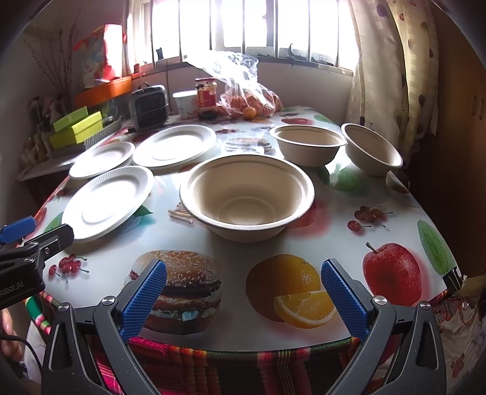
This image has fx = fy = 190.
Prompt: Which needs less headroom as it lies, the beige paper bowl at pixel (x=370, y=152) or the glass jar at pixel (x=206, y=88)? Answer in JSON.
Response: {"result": "beige paper bowl"}

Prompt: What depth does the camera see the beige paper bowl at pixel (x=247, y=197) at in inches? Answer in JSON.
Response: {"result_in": 9.1}

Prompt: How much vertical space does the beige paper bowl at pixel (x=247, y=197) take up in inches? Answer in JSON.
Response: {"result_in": 1.8}

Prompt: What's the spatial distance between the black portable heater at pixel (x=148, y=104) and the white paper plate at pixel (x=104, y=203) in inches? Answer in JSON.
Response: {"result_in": 14.4}

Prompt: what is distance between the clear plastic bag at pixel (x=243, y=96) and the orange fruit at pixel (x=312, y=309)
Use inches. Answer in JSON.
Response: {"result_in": 22.1}

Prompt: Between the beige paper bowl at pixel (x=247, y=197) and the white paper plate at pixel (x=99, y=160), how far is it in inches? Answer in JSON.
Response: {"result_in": 15.2}

